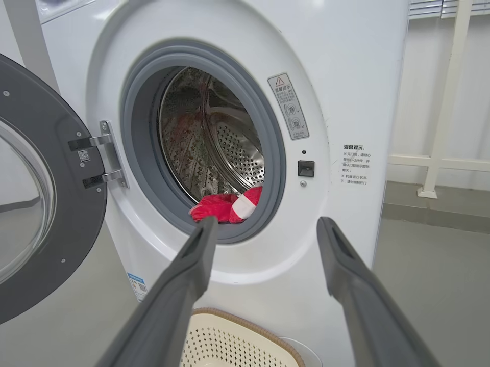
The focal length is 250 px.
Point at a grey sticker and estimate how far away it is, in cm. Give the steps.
Location: (288, 106)
Opposite edges: (276, 75), (302, 138)
Span in pixels = sqrt((302 - 276)^2 + (138 - 75)^2) = 68 px
Physical span: about 8.3 cm
Depth = focal length * physical span / span in pixels = 250 * 8.3 / 68 = 30.5 cm
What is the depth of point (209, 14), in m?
0.310
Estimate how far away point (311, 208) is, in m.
0.360
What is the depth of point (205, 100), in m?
0.788
